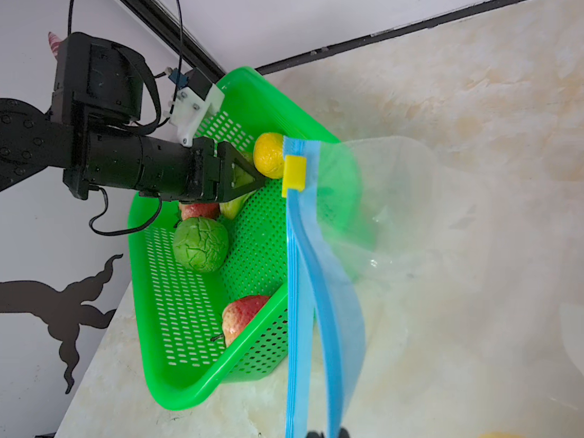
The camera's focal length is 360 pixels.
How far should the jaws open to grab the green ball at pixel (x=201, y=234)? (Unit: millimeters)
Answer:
My estimate is 68 millimeters.
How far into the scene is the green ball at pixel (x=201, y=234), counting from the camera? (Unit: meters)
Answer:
Its depth is about 0.451 meters.
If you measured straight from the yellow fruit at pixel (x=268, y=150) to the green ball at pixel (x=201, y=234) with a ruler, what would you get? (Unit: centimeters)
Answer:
Around 13.0 centimeters, point to point.
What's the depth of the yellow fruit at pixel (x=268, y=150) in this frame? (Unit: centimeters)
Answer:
44.0 centimeters, roughly.
